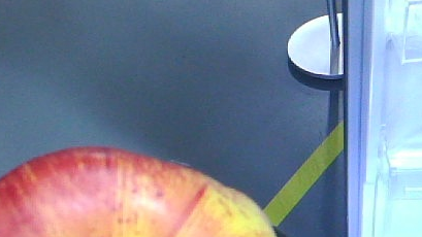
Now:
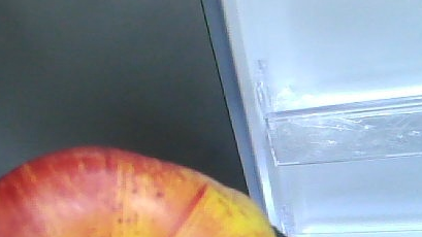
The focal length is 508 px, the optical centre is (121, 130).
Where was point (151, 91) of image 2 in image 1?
[208, 52]
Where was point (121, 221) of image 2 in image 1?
moved
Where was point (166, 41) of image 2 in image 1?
[222, 6]
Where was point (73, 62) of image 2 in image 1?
[128, 26]
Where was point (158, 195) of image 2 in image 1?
moved
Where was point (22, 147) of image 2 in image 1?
[80, 104]
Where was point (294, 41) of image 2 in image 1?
out of view
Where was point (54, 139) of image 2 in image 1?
[112, 97]
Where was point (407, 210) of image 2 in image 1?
out of view
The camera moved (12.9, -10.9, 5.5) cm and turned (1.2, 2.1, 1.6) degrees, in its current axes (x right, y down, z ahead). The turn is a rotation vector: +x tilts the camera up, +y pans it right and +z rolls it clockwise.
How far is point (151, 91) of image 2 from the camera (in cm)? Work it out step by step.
Match in image 1: (208, 52)
Lens distortion: small
With the camera's turn undone = (208, 52) rotated by (-1.2, -2.1, -1.6) degrees = (187, 61)
Disparity in x = 187 - 151 = 36 px
Pixels from centre = 187 - 121 = 66 px
Depth = (focal length * move right - pixels from centre * move ahead) / disparity = (508 * 12.9 - 66 * 5.5) / 36 = (6553.2 - 363) / 36 = 6190.2 / 36 = 171.9 cm
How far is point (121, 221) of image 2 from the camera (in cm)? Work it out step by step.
Match in image 1: it moved, so can't triangulate
Depth by eye ~ 8.2 cm
